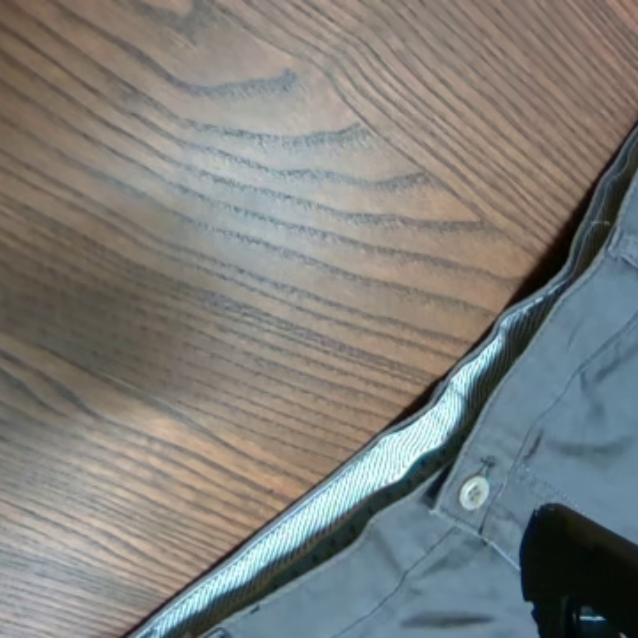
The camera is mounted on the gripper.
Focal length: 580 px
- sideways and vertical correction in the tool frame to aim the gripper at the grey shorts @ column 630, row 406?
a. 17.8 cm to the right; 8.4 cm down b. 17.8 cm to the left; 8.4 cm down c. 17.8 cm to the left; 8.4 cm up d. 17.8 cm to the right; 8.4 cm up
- a.
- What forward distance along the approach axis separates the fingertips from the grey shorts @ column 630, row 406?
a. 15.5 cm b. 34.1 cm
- a.
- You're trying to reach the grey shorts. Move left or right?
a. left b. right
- b.
